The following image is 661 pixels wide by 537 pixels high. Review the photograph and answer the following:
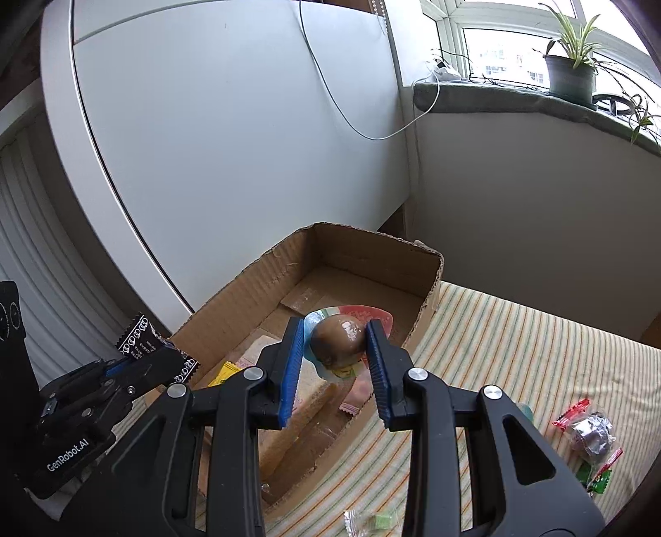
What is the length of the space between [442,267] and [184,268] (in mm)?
277

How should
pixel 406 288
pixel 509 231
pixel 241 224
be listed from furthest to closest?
pixel 509 231 > pixel 241 224 > pixel 406 288

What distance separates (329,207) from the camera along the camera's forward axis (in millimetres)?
449

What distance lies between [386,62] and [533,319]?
1.921 ft

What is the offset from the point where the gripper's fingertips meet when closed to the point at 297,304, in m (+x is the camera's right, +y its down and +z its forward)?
(-0.039, 0.011, 0.149)

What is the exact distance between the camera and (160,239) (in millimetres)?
236

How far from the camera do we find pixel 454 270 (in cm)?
74.2

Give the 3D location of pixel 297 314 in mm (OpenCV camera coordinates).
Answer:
(-37, 58, 271)

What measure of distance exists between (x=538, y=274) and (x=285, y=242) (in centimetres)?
66.8

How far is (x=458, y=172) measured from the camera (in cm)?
55.7

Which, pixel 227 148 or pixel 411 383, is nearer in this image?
pixel 411 383

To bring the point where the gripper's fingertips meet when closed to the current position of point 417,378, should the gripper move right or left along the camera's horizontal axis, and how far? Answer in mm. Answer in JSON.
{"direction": "right", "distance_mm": 27}

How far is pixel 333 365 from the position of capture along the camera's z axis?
0.365 ft

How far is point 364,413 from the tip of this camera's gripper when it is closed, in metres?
0.06

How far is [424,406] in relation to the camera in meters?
0.06

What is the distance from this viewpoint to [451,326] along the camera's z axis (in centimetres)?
22.1

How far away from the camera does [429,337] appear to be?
0.22m

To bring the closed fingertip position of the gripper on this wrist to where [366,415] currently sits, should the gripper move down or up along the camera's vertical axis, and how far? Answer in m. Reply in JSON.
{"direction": "down", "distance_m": 0.067}

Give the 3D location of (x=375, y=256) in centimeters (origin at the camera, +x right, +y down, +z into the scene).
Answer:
(4.7, -0.5, 27.1)

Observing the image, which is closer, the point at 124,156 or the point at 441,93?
the point at 124,156

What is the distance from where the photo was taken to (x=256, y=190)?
0.32 m

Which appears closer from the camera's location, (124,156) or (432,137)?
(124,156)

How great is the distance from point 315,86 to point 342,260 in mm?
279

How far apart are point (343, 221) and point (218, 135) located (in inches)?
11.58

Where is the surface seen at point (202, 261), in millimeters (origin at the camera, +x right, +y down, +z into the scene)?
(-159, 1, 286)

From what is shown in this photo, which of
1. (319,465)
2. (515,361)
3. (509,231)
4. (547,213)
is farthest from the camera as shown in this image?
(509,231)

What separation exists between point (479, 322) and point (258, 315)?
0.23m
